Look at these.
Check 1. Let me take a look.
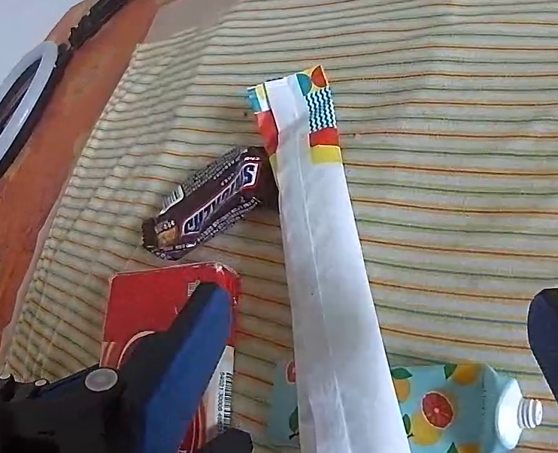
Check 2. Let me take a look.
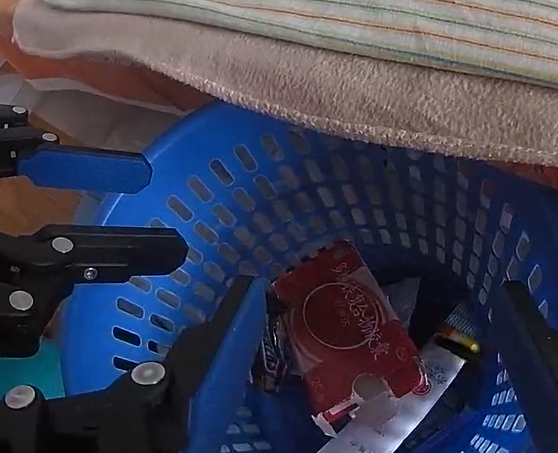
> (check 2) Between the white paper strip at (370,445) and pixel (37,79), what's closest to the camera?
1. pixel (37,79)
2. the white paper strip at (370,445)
2
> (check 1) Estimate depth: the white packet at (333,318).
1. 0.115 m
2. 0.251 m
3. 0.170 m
3
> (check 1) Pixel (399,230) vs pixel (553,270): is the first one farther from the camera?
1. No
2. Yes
2
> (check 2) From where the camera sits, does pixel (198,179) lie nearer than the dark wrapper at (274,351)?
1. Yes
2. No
1
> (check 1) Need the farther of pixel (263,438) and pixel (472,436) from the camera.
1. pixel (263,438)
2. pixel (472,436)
1
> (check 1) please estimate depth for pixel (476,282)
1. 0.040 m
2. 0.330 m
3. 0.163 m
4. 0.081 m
3
